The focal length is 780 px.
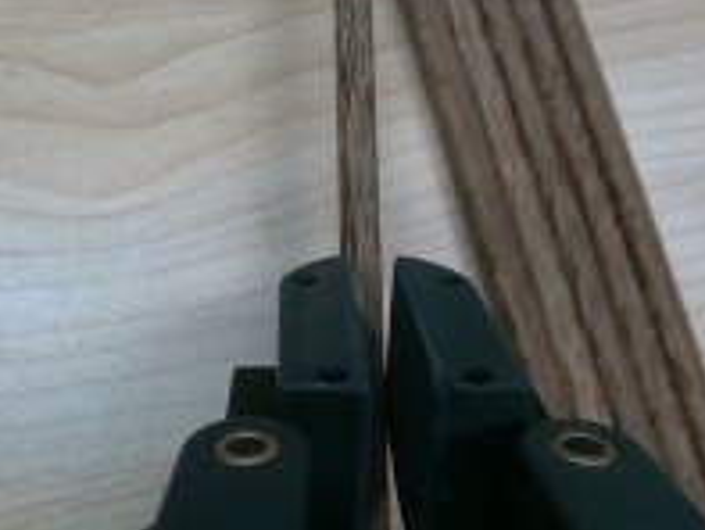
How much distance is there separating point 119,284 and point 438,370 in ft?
0.232

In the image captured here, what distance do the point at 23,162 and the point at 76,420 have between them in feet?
0.164

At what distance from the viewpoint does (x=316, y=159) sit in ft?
0.485

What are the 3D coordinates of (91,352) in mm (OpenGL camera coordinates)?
(-43, -15, -125)

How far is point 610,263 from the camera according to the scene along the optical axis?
0.143m

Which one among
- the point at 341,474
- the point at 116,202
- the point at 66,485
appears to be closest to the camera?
the point at 341,474

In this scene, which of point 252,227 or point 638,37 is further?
point 638,37

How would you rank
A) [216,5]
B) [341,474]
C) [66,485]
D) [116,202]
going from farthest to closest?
[216,5] > [116,202] > [66,485] > [341,474]

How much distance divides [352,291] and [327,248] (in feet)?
0.139

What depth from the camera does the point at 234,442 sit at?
2.90 inches

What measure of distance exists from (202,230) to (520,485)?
82 millimetres

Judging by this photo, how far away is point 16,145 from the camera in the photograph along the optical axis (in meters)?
0.140

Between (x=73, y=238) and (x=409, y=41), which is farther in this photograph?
(x=409, y=41)

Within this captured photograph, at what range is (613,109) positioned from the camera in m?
0.157

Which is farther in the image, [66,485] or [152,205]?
[152,205]

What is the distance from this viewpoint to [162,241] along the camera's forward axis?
136 mm

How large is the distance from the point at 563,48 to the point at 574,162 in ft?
0.089

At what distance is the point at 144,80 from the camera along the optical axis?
15.0 centimetres

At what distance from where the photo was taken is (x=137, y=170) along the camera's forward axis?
141 millimetres

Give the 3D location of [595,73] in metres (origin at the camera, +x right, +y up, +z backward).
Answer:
(0.048, 0.038, -0.159)

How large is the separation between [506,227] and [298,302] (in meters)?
0.061

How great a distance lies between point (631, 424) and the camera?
0.131 m

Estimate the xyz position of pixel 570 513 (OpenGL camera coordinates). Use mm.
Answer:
(18, -20, -64)
